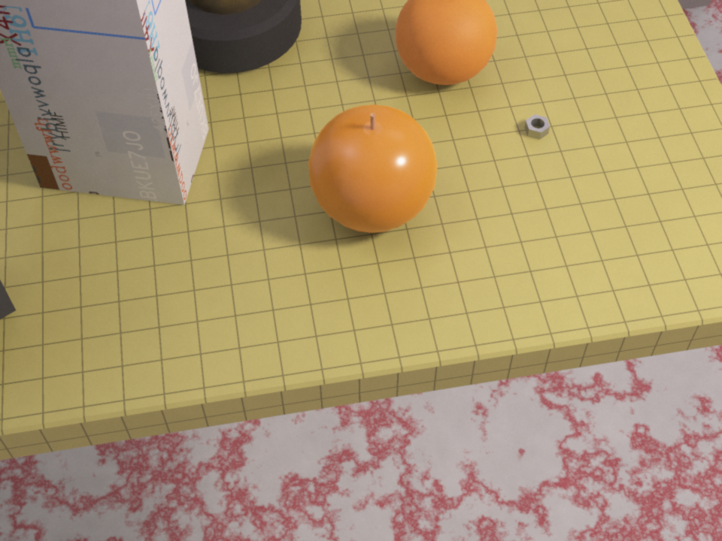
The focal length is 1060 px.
How far is pixel (31, 99) away from the nut seen at (537, 122)?
~11.5in

For this image, determine the depth of pixel (374, 106).
~22.4in

Can you measure pixel (457, 326) to pixel (465, 0)?
~7.8in

